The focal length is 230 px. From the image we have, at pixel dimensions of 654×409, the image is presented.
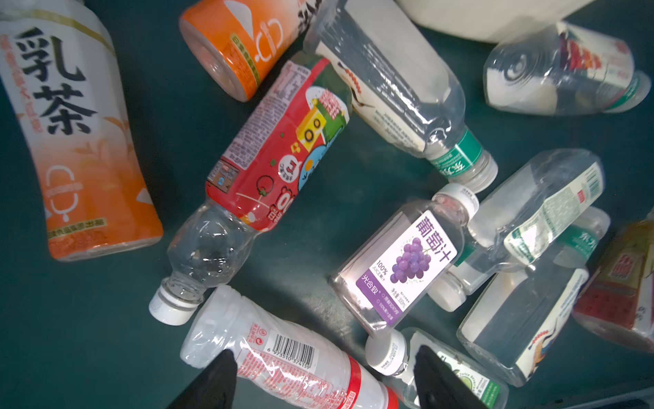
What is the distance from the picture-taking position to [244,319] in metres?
0.162

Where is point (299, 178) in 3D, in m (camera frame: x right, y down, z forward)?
(-0.020, -0.017, 0.173)

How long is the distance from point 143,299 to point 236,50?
0.198 m

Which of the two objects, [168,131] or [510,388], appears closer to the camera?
[168,131]

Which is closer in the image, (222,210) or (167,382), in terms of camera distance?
(222,210)

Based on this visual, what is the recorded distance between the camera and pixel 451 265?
0.229 meters

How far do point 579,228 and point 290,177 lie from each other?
1.056ft

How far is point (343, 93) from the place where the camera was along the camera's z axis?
172mm

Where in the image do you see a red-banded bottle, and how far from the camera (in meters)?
[283, 363], 0.164 meters

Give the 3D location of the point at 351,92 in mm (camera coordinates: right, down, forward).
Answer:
(19, -79, 183)

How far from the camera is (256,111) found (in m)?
0.169

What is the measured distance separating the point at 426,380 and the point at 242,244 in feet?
0.436

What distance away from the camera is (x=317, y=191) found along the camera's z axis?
228 mm

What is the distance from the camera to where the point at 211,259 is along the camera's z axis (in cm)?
15.8

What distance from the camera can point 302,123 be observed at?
0.162 m

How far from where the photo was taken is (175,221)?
196 millimetres

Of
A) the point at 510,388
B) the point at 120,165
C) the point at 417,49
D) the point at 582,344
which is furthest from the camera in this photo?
the point at 582,344

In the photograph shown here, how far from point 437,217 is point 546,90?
144 millimetres
